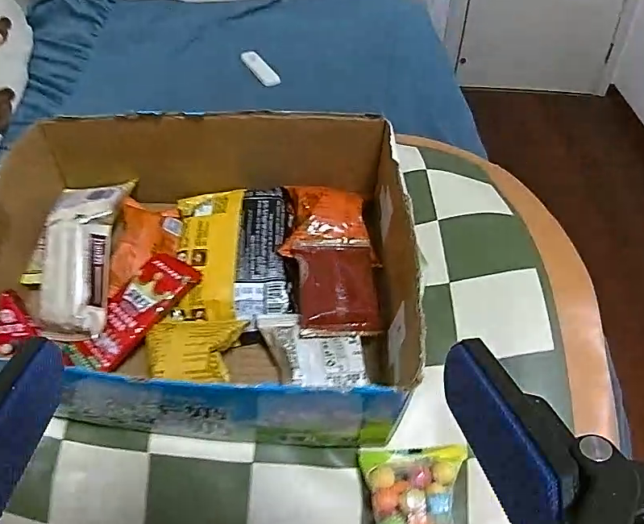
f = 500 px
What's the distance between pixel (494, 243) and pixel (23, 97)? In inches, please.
Just about 50.0 in.

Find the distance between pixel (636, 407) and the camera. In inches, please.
Pixel (636, 407) sits about 47.6 in away.

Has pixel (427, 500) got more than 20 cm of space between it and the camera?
yes

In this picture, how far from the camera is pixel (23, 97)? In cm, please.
It's about 113.2 cm away.

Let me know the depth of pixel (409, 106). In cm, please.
Approximately 116.7 cm.

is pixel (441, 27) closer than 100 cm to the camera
no

